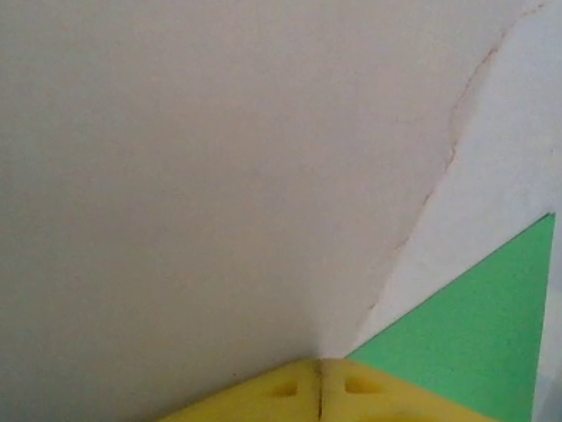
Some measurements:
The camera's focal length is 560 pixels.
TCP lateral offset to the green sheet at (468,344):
Right: 3.5 centimetres.
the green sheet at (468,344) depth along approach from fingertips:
3.2 centimetres.
